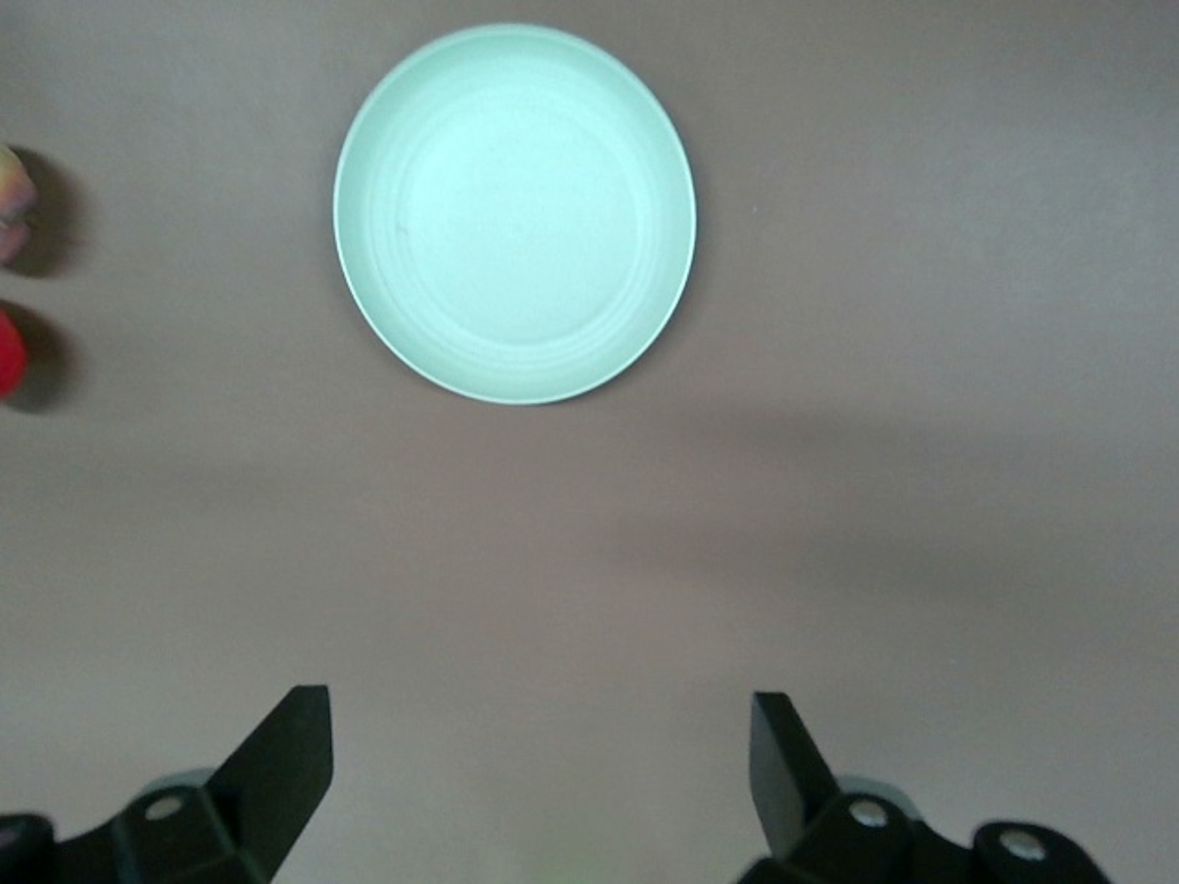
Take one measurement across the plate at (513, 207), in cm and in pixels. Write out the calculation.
Physical span ≈ 22.6 cm
Edge pixels: (334, 213), (695, 213)
Span in the image = 695 - 334 = 361 px
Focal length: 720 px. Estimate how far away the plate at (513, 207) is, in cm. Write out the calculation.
Distance from the camera = focal length × physical span / span in the image = 720 × 22.6 / 361 = 45.1 cm
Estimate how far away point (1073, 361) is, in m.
0.484
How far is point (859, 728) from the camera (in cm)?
55.9
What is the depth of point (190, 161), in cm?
45.6
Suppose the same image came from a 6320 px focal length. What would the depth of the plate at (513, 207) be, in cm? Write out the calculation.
Distance from the camera = focal length × physical span / span in the image = 6320 × 22.6 / 361 = 395.7 cm
